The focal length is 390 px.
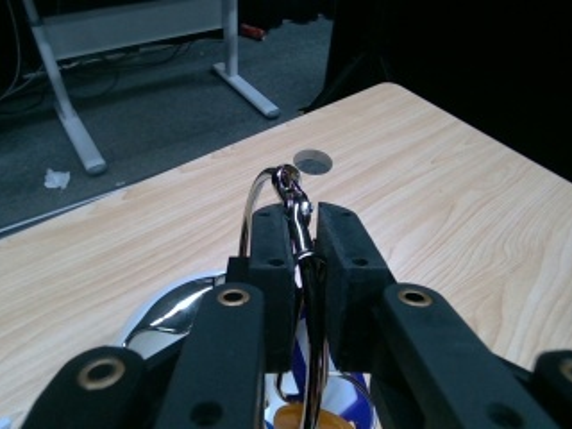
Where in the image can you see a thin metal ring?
(283, 190)

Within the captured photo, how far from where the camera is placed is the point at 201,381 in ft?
0.177

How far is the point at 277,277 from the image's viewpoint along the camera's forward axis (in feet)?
0.269

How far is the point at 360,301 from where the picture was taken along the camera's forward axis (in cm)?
8.1

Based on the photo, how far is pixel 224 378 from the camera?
55 mm
